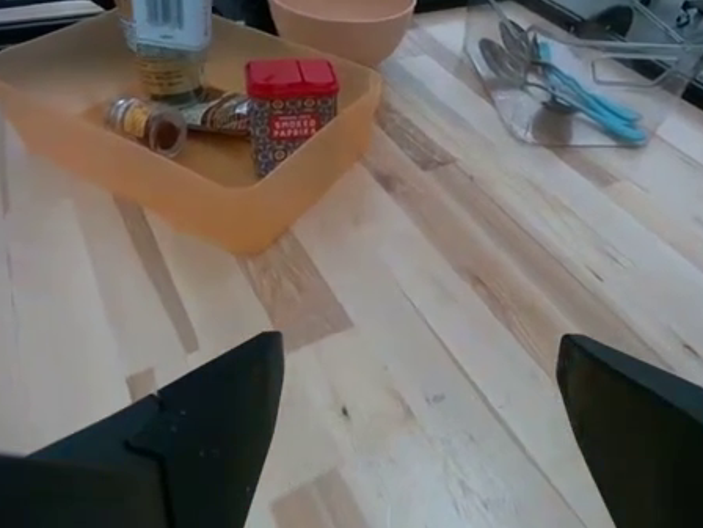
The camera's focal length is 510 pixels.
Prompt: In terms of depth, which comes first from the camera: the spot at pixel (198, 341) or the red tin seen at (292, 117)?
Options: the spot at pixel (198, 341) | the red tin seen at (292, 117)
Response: the spot at pixel (198, 341)

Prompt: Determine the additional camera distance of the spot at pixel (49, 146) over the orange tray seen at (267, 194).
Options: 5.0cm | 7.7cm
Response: 7.7cm

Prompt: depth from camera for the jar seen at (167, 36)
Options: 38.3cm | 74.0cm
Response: 38.3cm

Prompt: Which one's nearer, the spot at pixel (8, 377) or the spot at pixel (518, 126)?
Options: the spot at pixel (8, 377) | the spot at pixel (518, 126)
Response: the spot at pixel (8, 377)

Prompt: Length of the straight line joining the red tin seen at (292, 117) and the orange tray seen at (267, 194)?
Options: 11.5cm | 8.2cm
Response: 8.2cm

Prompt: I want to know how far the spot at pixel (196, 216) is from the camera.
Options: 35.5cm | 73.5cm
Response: 35.5cm

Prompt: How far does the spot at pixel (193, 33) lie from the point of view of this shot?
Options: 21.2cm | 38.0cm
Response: 38.0cm

